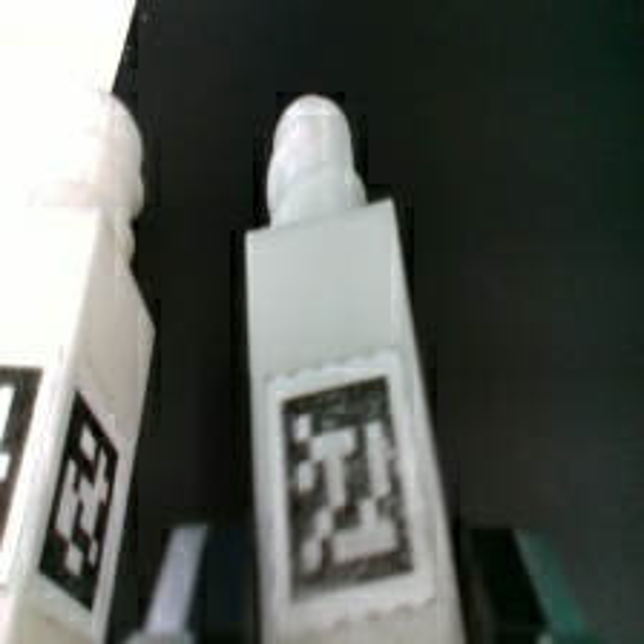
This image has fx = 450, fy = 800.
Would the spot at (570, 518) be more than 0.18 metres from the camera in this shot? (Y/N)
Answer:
N
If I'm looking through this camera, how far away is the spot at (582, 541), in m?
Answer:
0.102
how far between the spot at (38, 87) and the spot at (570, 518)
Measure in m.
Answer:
0.173
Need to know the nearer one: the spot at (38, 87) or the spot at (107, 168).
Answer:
spot at (107, 168)
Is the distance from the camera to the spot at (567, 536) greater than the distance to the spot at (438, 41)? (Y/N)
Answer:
N
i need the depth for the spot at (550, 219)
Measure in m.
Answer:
0.128
